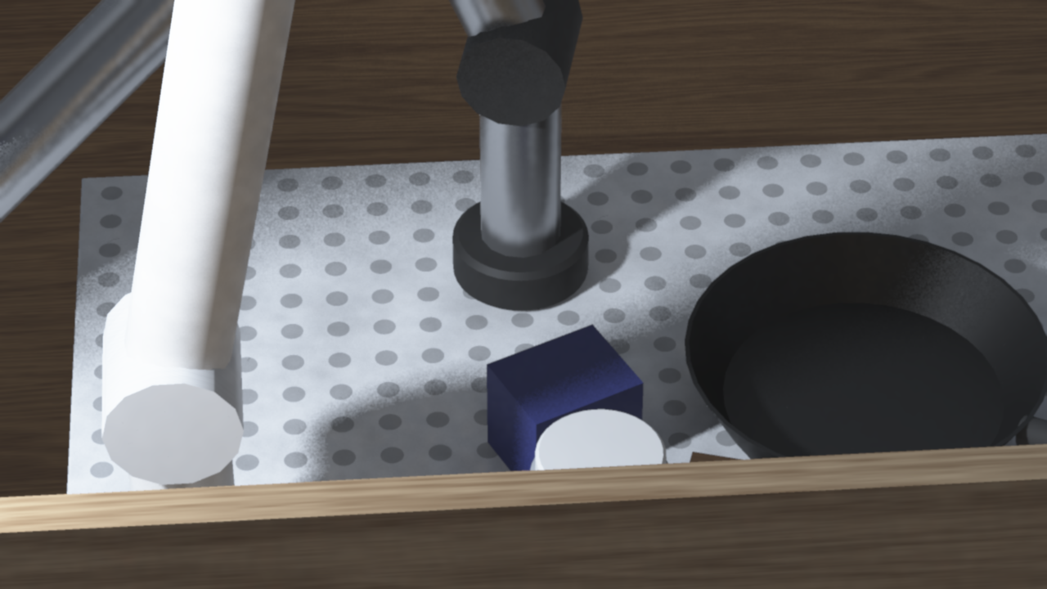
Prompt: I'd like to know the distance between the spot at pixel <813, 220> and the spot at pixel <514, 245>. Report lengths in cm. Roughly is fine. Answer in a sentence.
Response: I'd say 23 centimetres.

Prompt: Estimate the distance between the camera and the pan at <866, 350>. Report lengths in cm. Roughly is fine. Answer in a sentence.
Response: The pan at <866, 350> sits about 220 centimetres away.

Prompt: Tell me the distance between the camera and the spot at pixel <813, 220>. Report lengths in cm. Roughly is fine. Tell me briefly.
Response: Close to 231 centimetres.

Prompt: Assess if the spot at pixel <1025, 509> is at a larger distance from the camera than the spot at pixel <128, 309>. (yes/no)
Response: no

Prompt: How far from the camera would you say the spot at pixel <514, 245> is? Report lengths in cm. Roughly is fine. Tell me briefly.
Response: About 222 centimetres from the camera.

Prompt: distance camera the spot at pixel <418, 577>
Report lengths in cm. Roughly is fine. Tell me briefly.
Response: Estimated at 133 centimetres.

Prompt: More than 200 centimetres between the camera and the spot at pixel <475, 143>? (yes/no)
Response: yes

